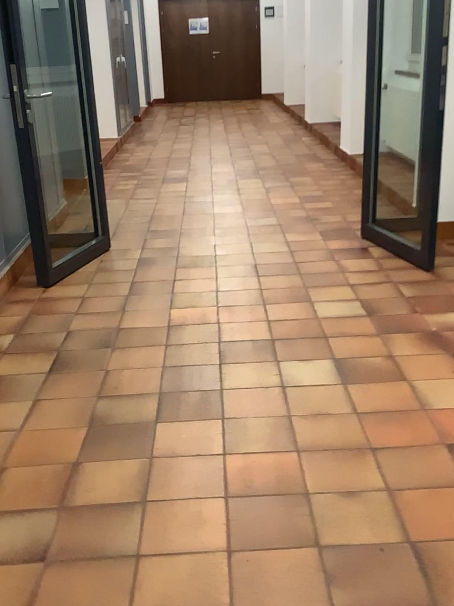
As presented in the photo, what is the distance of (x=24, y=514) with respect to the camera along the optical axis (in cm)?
223

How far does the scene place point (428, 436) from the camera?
2568 mm

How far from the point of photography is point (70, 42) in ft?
15.0

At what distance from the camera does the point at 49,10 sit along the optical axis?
4.34m

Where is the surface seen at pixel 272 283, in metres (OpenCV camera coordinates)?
(0.25, -0.11, 4.14)

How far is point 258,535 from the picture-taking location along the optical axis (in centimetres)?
210

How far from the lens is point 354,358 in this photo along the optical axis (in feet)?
10.5

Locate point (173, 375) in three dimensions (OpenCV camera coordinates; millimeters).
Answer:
(-220, 301, 3098)

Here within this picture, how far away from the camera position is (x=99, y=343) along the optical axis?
3.47m

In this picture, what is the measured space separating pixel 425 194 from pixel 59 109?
7.28ft

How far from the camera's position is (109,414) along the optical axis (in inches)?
110

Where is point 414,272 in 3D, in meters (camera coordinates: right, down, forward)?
(1.06, -0.17, 4.25)

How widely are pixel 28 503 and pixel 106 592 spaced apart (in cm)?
51

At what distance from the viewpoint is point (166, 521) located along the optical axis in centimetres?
217

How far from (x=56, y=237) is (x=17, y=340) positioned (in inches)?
44.4

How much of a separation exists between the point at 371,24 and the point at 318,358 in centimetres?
253

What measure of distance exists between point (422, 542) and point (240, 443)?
2.46 ft
